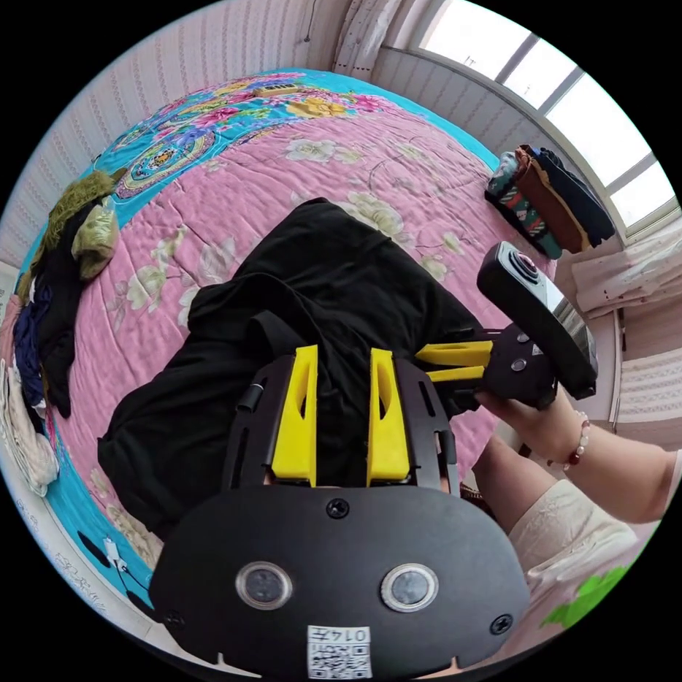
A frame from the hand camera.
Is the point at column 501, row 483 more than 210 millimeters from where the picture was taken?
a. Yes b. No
a
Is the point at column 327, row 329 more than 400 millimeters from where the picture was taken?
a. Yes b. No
b
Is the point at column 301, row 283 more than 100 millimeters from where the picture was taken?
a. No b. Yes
b
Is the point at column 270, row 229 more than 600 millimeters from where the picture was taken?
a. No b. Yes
a
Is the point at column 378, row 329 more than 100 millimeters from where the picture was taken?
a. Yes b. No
a
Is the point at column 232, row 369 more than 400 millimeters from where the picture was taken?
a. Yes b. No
b
